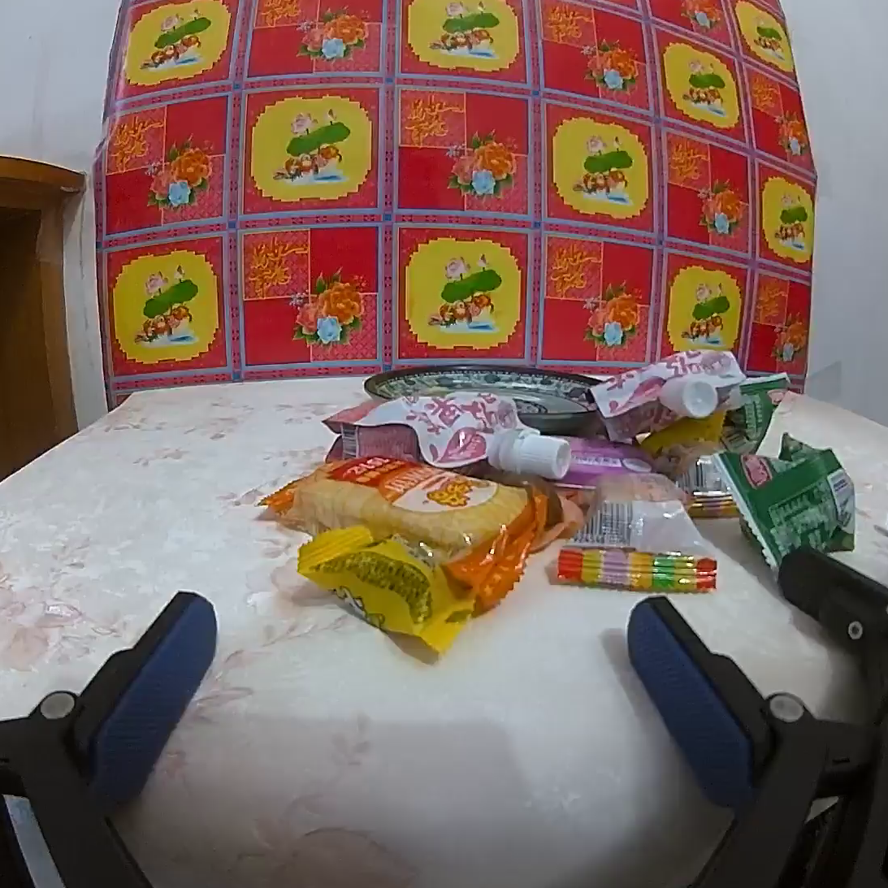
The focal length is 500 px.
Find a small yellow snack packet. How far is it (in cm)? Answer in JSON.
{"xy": [401, 593], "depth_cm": 11.4}
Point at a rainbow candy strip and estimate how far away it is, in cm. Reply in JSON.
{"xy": [609, 568], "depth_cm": 13.6}
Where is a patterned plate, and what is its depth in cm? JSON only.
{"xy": [564, 392], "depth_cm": 36.7}
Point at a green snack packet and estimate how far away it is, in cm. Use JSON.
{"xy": [799, 498], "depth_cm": 13.5}
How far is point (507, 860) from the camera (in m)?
0.060
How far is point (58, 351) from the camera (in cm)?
39.8
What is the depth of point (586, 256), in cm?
46.4
